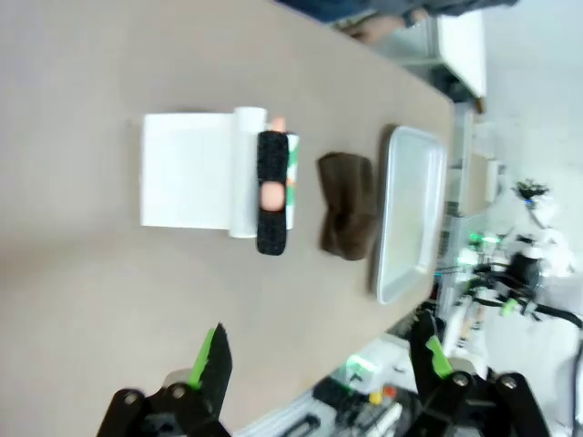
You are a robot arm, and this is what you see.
camera distance difference the spot at pixel (x=328, y=346) vs the loose flat sheet at (x=187, y=182):
28.2 cm
farther target (the spot at pixel (x=363, y=231), the spot at pixel (x=228, y=205)):
the spot at pixel (x=363, y=231)
the spot at pixel (x=332, y=289) z-depth:
54.1 cm
the spot at pixel (x=342, y=178) camera depth:
48.1 cm
the spot at pixel (x=167, y=267) z distance from camera:
31.8 cm
the spot at pixel (x=174, y=40) observed depth:
27.8 cm
